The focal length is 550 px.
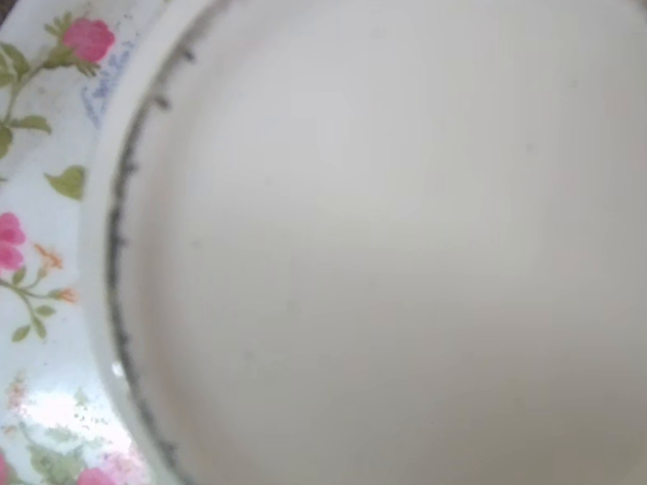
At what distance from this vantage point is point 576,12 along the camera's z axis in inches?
2.08

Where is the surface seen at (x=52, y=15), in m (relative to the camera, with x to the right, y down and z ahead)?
(-0.058, -0.048, 0.140)

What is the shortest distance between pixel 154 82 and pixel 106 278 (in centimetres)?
2.0

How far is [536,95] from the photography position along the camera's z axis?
5.5 cm

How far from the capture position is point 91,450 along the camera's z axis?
16.1 centimetres

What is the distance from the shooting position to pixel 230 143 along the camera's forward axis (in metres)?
0.062

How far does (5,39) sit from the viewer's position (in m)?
0.139

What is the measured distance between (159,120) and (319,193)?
0.018 metres

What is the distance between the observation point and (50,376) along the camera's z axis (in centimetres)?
16.1

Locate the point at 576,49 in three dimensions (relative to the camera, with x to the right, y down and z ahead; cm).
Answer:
(2.7, -1.9, 5.4)

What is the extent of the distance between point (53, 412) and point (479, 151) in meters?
0.143

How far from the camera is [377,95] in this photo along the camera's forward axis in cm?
5.9

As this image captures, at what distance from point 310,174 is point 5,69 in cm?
10.9

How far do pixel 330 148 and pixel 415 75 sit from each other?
1.2cm

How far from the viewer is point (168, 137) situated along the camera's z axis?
0.205 feet

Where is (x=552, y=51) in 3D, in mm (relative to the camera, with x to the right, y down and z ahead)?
(24, -19, 54)

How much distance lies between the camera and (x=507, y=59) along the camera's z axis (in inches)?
2.18
